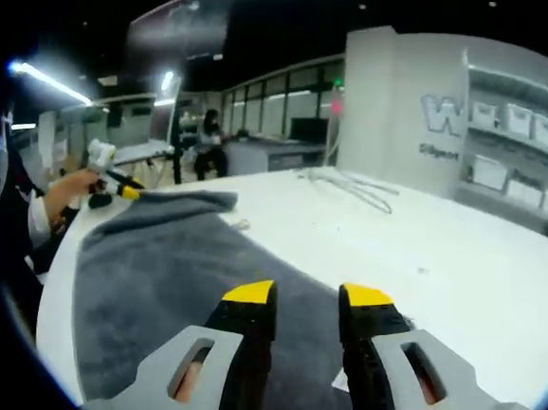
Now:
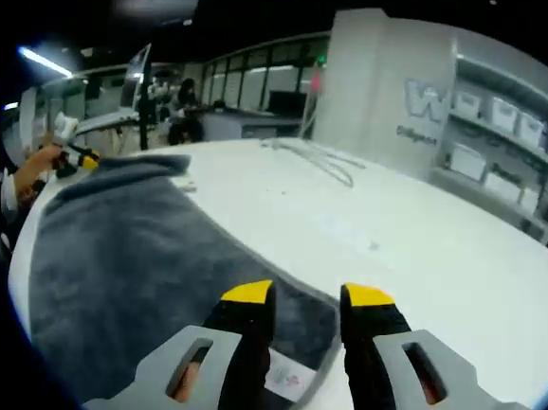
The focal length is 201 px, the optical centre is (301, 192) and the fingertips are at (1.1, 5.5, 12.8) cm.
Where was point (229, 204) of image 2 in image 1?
[286, 240]
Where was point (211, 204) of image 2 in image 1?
[270, 241]
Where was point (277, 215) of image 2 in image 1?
[332, 248]
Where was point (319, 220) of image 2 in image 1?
[370, 249]
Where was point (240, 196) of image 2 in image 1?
[294, 232]
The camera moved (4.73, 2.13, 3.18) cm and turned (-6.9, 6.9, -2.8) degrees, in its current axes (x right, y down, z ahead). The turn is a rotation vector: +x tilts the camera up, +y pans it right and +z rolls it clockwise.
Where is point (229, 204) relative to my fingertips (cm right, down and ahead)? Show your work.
Match in image 1: (286, 240)
Lens distortion: too large to triangulate
Depth ≈ 32.7 cm
Right of the camera ≈ -12.3 cm
Down from the camera ≈ 2.0 cm
Offset = (right, down, depth) - fingertips = (-12.3, 2.0, 32.7) - (1.1, 5.5, 12.8) = (-13.4, -3.5, 19.9) cm
Between the fingers? no
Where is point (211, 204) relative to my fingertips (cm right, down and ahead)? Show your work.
Match in image 1: (270, 241)
Lens distortion: too large to triangulate
Depth ≈ 31.7 cm
Right of the camera ≈ -15.3 cm
Down from the camera ≈ 2.0 cm
Offset = (right, down, depth) - fingertips = (-15.3, 2.0, 31.7) - (1.1, 5.5, 12.8) = (-16.4, -3.5, 18.9) cm
Between the fingers? no
